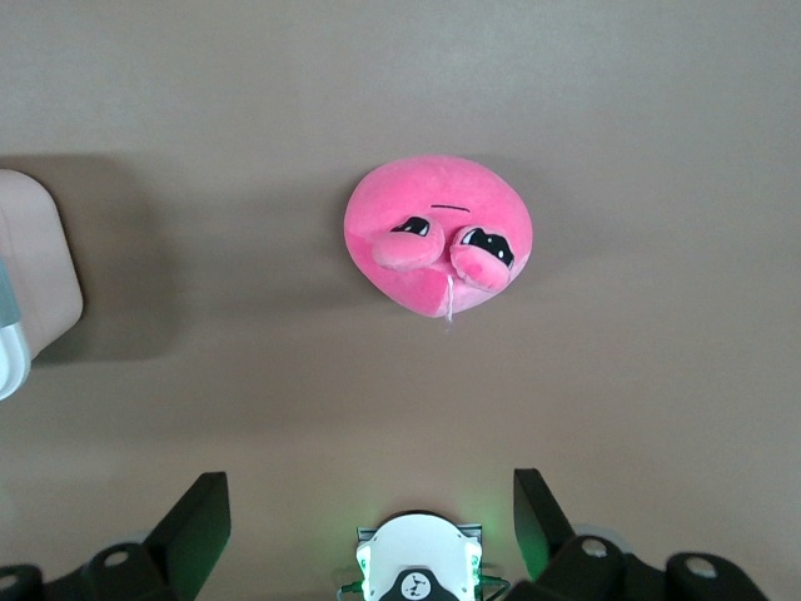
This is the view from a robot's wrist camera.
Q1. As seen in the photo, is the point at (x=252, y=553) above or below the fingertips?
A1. below

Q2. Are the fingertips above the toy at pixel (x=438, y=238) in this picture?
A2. no

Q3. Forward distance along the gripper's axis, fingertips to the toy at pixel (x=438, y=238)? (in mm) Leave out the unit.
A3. 234

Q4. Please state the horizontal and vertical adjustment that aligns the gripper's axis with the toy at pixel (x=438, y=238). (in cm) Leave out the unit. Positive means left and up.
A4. -4.1, 8.4

